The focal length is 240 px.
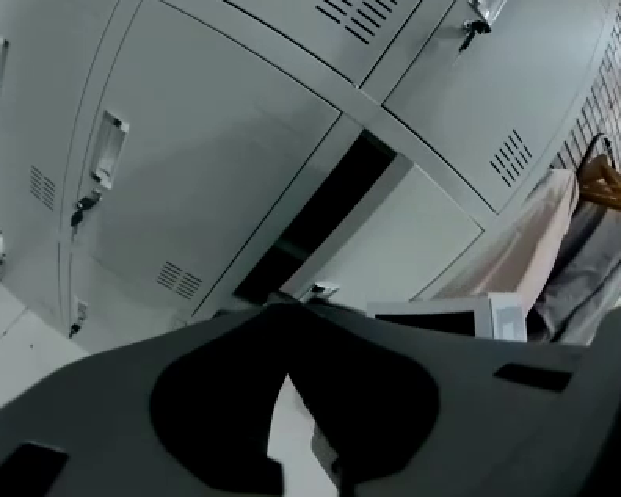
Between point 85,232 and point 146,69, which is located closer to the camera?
point 146,69

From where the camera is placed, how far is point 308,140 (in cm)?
23.7

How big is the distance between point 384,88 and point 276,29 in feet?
0.424

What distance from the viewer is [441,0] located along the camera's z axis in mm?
145

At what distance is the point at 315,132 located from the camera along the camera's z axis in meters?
0.232

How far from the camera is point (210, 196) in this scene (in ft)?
0.896

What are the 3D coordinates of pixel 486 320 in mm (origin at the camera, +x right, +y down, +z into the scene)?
(77, 36, 96)

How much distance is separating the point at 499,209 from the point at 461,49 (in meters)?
0.245

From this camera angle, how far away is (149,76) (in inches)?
6.91

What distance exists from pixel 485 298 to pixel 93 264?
0.533 metres

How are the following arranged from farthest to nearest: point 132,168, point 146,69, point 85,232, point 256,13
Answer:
point 85,232 → point 132,168 → point 146,69 → point 256,13

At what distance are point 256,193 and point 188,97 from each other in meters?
0.136

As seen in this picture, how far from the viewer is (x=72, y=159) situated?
224mm

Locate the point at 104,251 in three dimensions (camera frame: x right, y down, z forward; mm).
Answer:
(-347, 26, 327)

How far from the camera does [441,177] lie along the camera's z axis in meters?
0.275

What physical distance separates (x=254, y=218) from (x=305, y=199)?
0.069 metres

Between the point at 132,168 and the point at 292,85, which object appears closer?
the point at 292,85

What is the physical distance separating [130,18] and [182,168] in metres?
0.190

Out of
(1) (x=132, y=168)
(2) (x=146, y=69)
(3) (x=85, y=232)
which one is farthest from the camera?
(3) (x=85, y=232)

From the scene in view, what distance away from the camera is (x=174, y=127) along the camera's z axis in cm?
21.6

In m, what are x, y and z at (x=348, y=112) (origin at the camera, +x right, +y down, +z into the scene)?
(0.044, -0.141, 0.220)

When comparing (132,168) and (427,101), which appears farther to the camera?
(132,168)

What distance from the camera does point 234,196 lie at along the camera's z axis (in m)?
0.275
